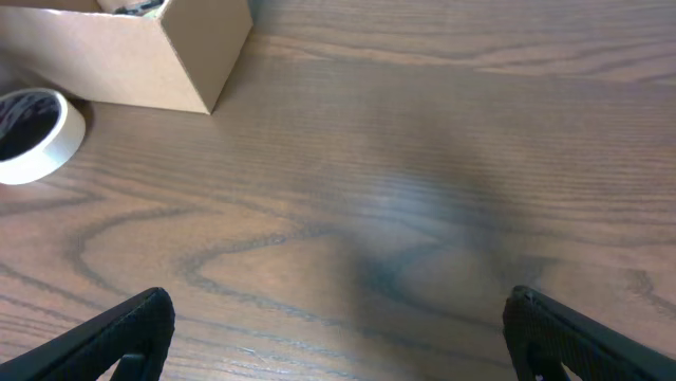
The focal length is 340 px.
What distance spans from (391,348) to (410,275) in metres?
0.05

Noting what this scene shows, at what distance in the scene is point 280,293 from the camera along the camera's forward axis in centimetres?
23.8

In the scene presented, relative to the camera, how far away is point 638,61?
323mm

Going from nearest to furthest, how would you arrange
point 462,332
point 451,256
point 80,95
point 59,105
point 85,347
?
point 85,347, point 462,332, point 451,256, point 59,105, point 80,95

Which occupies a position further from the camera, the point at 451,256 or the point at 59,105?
the point at 59,105

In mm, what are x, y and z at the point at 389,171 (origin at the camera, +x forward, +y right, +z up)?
(280, 44, 14)

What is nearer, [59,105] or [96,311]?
[96,311]

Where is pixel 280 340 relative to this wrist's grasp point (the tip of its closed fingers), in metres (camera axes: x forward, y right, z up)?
(0.129, -0.035, -0.064)

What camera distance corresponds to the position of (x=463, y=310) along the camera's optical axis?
226 millimetres

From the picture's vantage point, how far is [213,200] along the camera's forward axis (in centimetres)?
27.6

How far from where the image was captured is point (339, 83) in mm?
331

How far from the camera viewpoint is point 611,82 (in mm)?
313

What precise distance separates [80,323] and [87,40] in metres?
0.21

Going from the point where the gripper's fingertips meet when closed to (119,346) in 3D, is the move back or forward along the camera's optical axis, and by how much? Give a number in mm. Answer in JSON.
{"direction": "back", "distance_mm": 21}

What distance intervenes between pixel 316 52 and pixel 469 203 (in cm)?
21.6

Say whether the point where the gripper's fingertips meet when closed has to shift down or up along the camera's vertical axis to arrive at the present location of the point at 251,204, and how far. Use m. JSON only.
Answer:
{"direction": "up", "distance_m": 0.022}

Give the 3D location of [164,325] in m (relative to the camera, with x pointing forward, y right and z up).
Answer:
(0.092, -0.046, -0.037)

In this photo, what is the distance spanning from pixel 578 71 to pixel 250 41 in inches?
12.91

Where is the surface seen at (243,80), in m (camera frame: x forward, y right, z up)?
(0.340, -0.091, 0.107)

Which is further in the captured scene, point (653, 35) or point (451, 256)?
point (653, 35)

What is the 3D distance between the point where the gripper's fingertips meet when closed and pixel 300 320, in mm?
145

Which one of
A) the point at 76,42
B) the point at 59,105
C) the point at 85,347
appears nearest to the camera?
the point at 85,347

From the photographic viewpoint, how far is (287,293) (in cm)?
23.7

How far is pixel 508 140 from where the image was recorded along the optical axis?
288 mm

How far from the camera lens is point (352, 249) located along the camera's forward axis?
0.25 metres

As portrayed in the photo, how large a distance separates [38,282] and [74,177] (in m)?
0.09

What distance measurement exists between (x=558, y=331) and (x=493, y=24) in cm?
37.2
